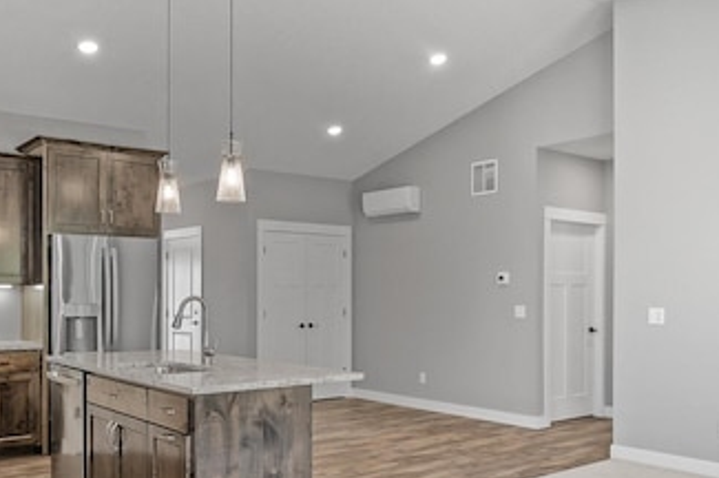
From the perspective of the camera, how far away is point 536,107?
695 cm

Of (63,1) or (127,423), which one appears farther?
(63,1)

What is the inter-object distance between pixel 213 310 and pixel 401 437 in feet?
8.92

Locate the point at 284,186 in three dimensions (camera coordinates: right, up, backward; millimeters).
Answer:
(-859, 571, -8428)

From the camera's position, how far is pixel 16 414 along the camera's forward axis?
18.6 ft

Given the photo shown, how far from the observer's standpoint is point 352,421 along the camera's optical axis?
279 inches

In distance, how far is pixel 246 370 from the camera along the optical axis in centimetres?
361

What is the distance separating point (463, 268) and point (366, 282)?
1550mm

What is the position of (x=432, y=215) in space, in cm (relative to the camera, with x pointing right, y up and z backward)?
(78, 23, -798)

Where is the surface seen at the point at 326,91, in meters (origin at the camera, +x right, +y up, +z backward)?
(-0.31, 1.33, -6.91)

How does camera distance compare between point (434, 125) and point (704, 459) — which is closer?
point (704, 459)

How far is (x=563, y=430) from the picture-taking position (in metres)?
6.68

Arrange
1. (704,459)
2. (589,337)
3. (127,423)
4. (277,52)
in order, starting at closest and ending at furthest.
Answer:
1. (127,423)
2. (704,459)
3. (277,52)
4. (589,337)

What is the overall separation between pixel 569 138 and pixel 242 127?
3.08m

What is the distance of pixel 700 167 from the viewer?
5000mm

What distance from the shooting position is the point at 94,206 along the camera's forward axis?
622 cm

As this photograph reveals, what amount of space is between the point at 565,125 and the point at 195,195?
13.3 ft

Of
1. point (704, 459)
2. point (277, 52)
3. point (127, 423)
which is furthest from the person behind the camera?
point (277, 52)

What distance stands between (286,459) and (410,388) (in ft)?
16.1

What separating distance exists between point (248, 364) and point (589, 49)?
4259 mm

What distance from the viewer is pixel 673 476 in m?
4.74

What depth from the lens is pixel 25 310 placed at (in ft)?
20.3

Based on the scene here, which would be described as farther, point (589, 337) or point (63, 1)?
point (589, 337)
